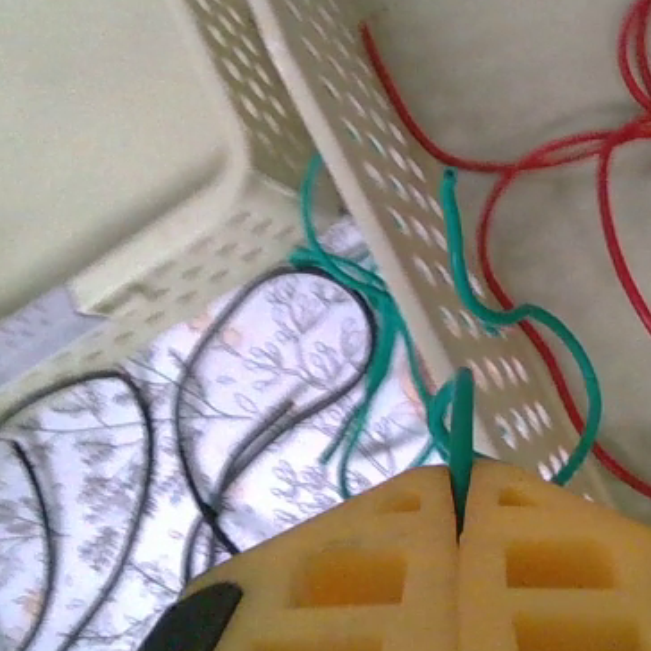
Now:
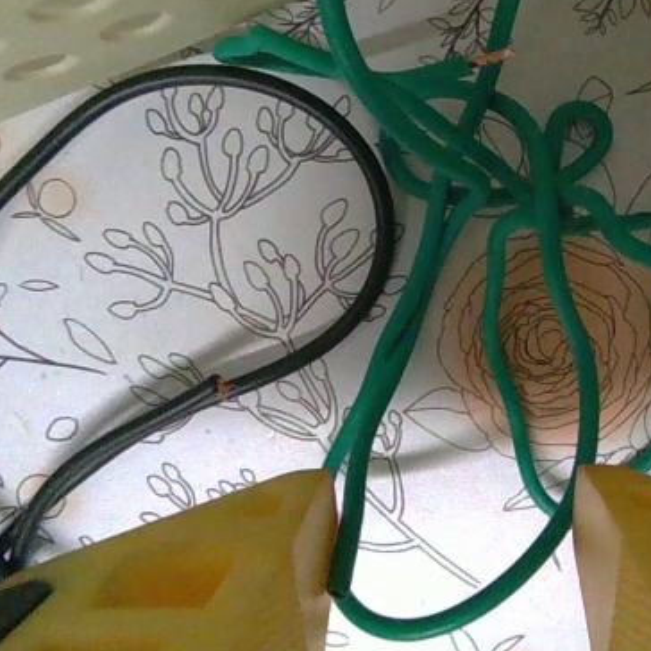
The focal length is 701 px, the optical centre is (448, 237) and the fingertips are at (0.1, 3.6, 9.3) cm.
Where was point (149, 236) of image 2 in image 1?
[270, 349]
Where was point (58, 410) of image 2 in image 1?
[232, 440]
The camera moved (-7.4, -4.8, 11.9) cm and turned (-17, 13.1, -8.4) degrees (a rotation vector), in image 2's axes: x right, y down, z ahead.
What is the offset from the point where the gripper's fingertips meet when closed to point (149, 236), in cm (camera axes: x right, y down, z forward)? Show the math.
Match in image 1: (270, 349)
Lens distortion: small
Corrected for the turn = (270, 349) rotated by (17, -13.1, 8.4) degrees = (84, 97)
Disparity in y = 97 - 236 = -139 px
Pixels from centre = 97 - 237 = -140 px
Depth = (focal length * move down - pixels from centre * move ahead) / disparity = (701 * (-4.8) - (-140) * 11.9) / (-139) = (-3364.8 - (-1666)) / (-139) = -1698.8 / (-139) = 12.2 cm
Right of the camera = (x - centre x) * depth / focal length = (149 - 448) * 12.2 / 701 = -5.2 cm
Down from the camera = (y - centre y) * depth / focal length = (236 - 237) * 12.2 / 701 = 0.0 cm
From the fingertips = (right, down, depth) - fingertips = (-5.2, 0.0, 12.2) - (0.1, 3.6, 9.3) = (-5.3, -3.6, 2.9) cm
Between the fingers? no
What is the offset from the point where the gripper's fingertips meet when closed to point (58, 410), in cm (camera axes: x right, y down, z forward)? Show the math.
Match in image 1: (232, 440)
Lens distortion: small
Corrected for the turn = (232, 440) rotated by (17, -13.1, 8.4) degrees = (36, 188)
Disparity in y = 188 - 410 = -222 px
Pixels from centre = 188 - 237 = -49 px
Depth = (focal length * move down - pixels from centre * move ahead) / disparity = (701 * (-4.8) - (-49) * 11.9) / (-222) = (-3364.8 - (-583.1)) / (-222) = -2781.7 / (-222) = 12.5 cm
Right of the camera = (x - centre x) * depth / focal length = (58 - 448) * 12.5 / 701 = -7.0 cm
Down from the camera = (y - centre y) * depth / focal length = (410 - 237) * 12.5 / 701 = 3.1 cm
From the fingertips = (right, down, depth) - fingertips = (-7.0, 3.1, 12.5) - (0.1, 3.6, 9.3) = (-7.1, -0.5, 3.2) cm
Between the fingers? no
